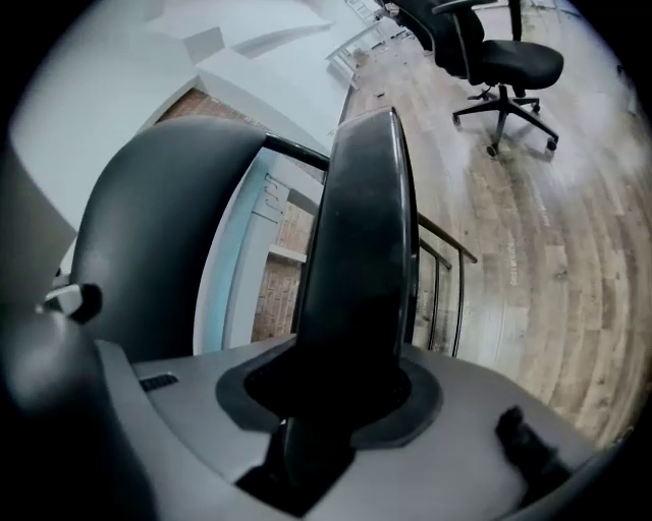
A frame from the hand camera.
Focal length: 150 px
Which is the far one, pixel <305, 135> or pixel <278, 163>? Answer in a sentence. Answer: Of the two, pixel <305, 135> and pixel <278, 163>, the farther is pixel <305, 135>.
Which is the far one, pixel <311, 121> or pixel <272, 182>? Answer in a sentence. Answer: Of the two, pixel <311, 121> and pixel <272, 182>, the farther is pixel <311, 121>.
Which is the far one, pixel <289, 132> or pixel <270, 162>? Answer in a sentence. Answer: Of the two, pixel <289, 132> and pixel <270, 162>, the farther is pixel <289, 132>.
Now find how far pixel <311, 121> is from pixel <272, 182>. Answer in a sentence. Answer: The vector from pixel <272, 182> to pixel <311, 121> has a length of 1336mm.
